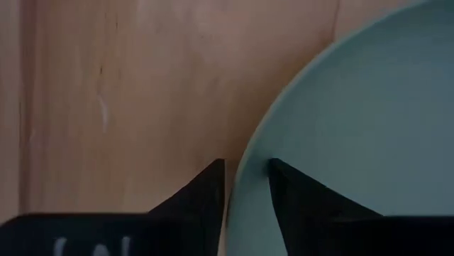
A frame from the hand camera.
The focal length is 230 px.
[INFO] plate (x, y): (355,128)
